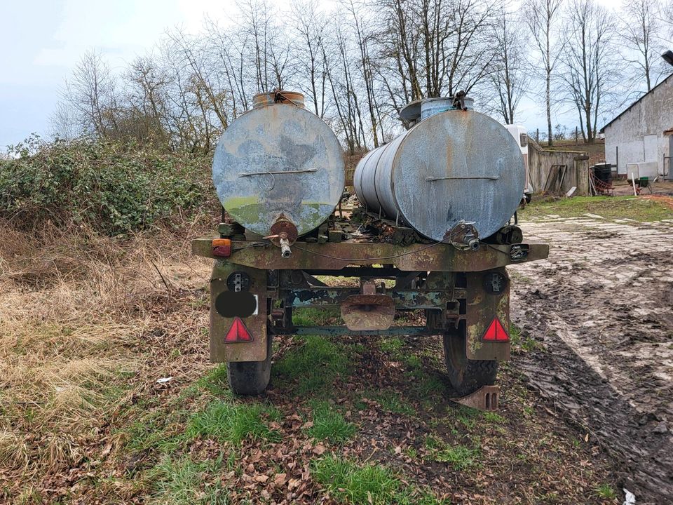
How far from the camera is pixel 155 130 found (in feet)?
45.3

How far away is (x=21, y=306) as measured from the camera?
18.6 ft

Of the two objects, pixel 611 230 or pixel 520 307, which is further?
pixel 611 230

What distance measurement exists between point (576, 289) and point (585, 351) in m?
2.32

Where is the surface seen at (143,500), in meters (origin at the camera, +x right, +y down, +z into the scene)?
(-1.12, 1.44, 2.79)

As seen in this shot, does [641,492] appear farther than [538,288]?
No

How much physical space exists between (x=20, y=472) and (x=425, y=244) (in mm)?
3029

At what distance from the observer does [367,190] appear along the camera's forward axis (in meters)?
4.74

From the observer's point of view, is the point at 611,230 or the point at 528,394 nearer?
the point at 528,394

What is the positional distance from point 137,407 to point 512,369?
11.1 ft

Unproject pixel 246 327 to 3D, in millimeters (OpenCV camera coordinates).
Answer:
(-649, 538, 3451)

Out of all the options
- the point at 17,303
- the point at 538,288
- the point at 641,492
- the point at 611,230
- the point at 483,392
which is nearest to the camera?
the point at 641,492

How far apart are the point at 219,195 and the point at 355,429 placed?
189 cm

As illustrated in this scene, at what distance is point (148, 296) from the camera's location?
6328mm

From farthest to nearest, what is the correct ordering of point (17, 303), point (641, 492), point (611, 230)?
point (611, 230) → point (17, 303) → point (641, 492)

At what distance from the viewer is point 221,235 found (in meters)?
3.36

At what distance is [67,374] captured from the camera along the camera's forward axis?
4.22 meters

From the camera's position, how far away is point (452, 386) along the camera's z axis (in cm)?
409

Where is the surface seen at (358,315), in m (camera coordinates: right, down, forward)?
(0.15, 0.44, 3.33)

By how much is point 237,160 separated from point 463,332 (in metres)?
2.12

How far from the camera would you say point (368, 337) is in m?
5.26

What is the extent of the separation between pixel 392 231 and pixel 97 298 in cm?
428

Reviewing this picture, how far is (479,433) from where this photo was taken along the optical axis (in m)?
3.46
